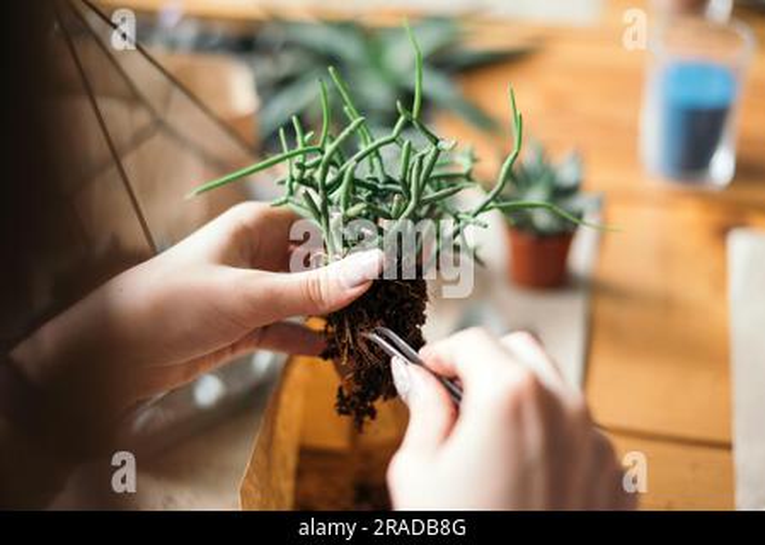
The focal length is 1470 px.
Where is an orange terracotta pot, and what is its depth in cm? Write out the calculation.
Pixel: (539, 259)
Opposite edges: (510, 252), (566, 266)
Apparent size = √((566 - 510)² + (266 - 252)²) = 58 px
Actual size ≈ 3.9 cm
Distance from the camera = focal length · actual size / apparent size = 1470 · 3.9 / 58 = 98.8 cm
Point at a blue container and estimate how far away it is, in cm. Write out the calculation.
Pixel: (694, 99)
Opposite edges: (684, 183), (702, 19)
Apparent size = √((702 - 684)² + (183 - 19)²) = 165 px
Actual size ≈ 12.9 cm
Distance from the camera = focal length · actual size / apparent size = 1470 · 12.9 / 165 = 114.9 cm
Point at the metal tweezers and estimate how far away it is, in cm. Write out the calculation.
Pixel: (409, 356)
Opposite edges: (373, 329), (460, 395)
Apparent size = √((460 - 373)² + (395 - 329)²) = 109 px
Actual size ≈ 5.2 cm
Distance from the camera = focal length · actual size / apparent size = 1470 · 5.2 / 109 = 70.1 cm
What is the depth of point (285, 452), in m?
0.822
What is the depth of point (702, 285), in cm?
101.5
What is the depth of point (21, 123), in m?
0.596
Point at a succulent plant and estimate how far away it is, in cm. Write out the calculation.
Pixel: (387, 203)
Opposite edges: (360, 424), (411, 33)
Apparent size = √((411 - 360)² + (424 - 33)²) = 394 px
Actual size ≈ 19.2 cm
Distance from the camera = focal length · actual size / apparent size = 1470 · 19.2 / 394 = 71.6 cm
